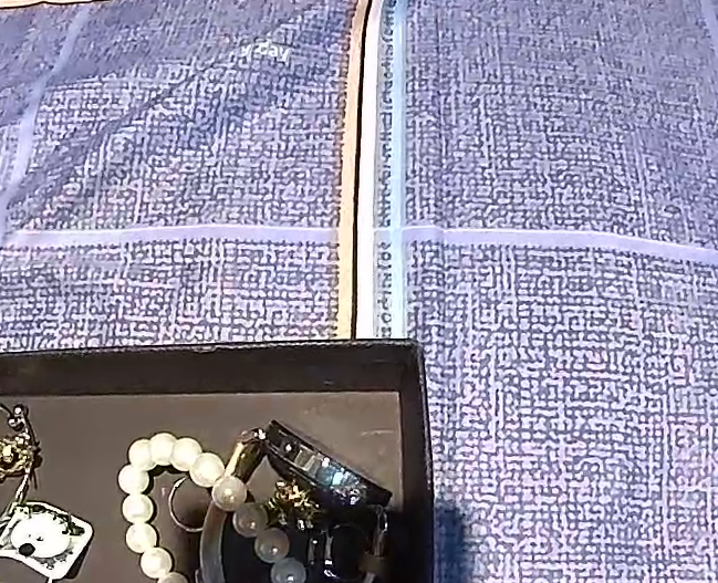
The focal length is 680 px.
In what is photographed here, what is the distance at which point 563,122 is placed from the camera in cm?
26.1

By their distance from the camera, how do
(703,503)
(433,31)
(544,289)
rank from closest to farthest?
(703,503) < (544,289) < (433,31)

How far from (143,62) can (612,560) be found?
26.8cm

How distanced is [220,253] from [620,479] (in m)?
0.158

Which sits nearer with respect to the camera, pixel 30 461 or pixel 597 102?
pixel 30 461

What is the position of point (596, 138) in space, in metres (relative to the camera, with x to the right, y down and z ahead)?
(0.094, -0.064, 0.257)

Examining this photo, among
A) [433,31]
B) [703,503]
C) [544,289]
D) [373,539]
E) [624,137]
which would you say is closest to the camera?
[373,539]

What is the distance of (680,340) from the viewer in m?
0.223

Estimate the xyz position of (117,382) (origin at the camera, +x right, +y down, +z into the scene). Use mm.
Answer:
(-77, 27, 207)

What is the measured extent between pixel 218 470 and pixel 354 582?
50 millimetres

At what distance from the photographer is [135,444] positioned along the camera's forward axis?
199 millimetres

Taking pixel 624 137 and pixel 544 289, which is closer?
pixel 544 289

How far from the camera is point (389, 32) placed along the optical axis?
0.281 meters

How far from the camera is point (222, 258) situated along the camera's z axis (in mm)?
241

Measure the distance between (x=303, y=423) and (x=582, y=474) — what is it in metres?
0.093

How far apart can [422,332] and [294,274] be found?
4.9cm

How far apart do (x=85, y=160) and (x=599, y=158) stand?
200mm

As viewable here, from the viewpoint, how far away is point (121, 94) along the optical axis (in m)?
0.273

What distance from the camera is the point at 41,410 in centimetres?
21.7

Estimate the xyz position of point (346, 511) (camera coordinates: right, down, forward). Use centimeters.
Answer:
(-0.3, 6.1, 18.3)

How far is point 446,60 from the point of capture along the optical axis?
276mm

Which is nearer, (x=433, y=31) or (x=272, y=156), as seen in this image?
(x=272, y=156)

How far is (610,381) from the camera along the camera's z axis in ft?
0.718
